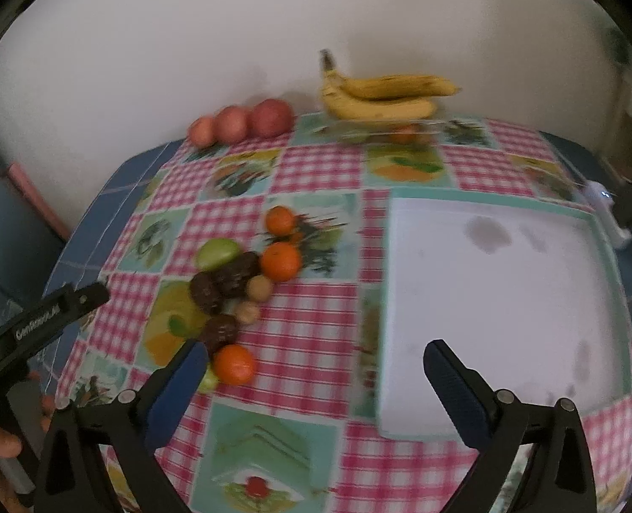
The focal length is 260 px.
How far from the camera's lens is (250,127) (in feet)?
1.40

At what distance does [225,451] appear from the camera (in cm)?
16.6

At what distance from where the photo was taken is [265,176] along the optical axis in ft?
1.18

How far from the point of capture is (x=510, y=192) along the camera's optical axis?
0.853ft

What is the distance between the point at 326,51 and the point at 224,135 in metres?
0.24

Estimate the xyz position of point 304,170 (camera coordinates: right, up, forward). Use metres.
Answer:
(-0.016, 0.119, 0.347)

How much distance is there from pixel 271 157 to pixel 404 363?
341 millimetres

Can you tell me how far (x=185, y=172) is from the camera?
423 millimetres

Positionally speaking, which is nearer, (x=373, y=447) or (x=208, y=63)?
(x=373, y=447)

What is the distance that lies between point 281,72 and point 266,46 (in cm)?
6.6

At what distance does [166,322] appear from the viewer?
0.25 m

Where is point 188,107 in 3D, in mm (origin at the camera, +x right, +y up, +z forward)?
(-296, 353, 480)

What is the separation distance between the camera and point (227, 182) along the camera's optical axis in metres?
0.37

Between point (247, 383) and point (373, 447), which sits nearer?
point (373, 447)

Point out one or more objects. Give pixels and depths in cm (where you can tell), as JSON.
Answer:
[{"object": "white tray", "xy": [496, 294], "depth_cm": 20.1}, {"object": "green fruit", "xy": [216, 254], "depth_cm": 25.6}, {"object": "glass bowl", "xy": [382, 130]}]

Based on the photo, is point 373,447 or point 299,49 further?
point 299,49

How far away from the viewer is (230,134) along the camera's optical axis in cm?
42.6

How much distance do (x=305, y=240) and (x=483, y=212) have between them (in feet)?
0.68
